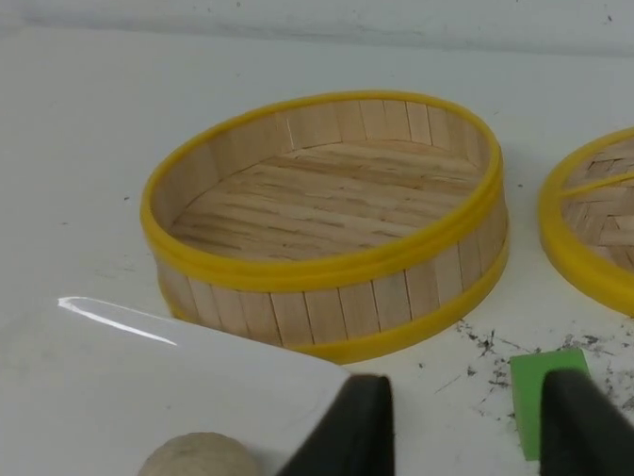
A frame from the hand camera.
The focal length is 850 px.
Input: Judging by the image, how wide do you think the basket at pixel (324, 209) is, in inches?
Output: 7.8
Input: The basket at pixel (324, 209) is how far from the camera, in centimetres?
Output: 55.5
